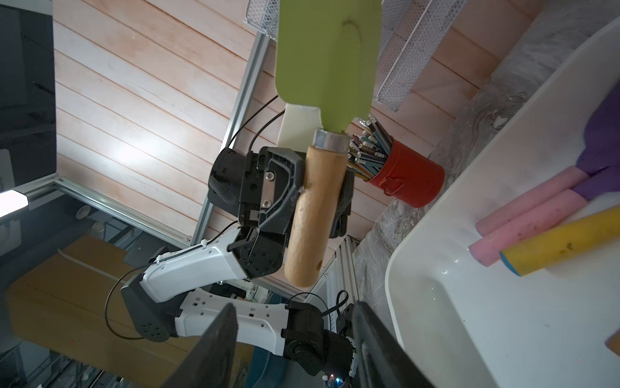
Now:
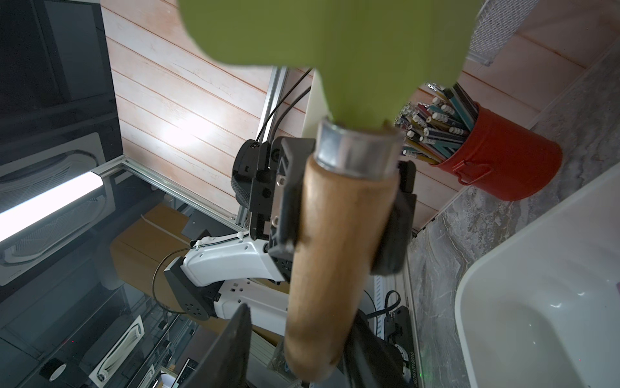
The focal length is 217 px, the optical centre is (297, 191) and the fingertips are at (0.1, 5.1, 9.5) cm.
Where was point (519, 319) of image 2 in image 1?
[424, 288]
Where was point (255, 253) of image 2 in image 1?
[220, 254]
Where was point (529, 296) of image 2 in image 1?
[429, 268]
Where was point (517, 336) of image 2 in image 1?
[424, 298]
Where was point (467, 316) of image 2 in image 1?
[393, 288]
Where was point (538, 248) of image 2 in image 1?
[431, 230]
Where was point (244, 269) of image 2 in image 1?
[208, 274]
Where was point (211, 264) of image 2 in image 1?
[173, 275]
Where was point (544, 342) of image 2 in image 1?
[439, 301]
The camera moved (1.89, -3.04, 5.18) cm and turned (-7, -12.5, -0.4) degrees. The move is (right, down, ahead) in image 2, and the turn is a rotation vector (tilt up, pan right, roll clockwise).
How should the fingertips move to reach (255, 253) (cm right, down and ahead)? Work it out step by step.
In image 1: (220, 254)
Lens distortion: small
With the camera's turn undone = (220, 254) rotated by (7, 12.5, 0.4) degrees = (271, 223)
Parallax in y = 223 − 253 = -30 px
Pixels from centre = 223 − 191 = 32 px
Depth = (focal length × move down − pixels from centre × move ahead) ÷ parallax = (217 × (-3.04) − 32 × 5.18) ÷ (-30) = (-659.68 − 165.76) ÷ (-30) = -825.44 ÷ (-30) = 27.5 cm
Right of the camera ≈ -5.3 cm
Down from the camera ≈ 7.3 cm
From the fingertips = (right, down, depth) − fingertips = (-5.3, 7.3, 27.5) − (0.1, 5.1, 9.5) = (-5.4, 2.2, 18.0) cm
If I closed now, would that point be between the fingertips? no
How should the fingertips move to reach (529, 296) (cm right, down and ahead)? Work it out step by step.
In image 1: (429, 268)
Lens distortion: small
With the camera's turn undone = (429, 268) rotated by (7, 12.5, 0.4) degrees = (497, 251)
Parallax in y = 251 − 296 = -45 px
Pixels from centre = 251 − 191 = 60 px
Depth = (focal length × move down − pixels from centre × move ahead) ÷ parallax = (217 × (-3.04) − 60 × 5.18) ÷ (-45) = (-659.68 − 310.8) ÷ (-45) = -970.48 ÷ (-45) = 21.6 cm
Right of the camera ≈ 23.2 cm
Down from the camera ≈ 9.7 cm
From the fingertips = (right, down, depth) − fingertips = (23.2, 9.7, 21.6) − (0.1, 5.1, 9.5) = (23.1, 4.6, 12.1) cm
If I closed now, would that point be between the fingertips? no
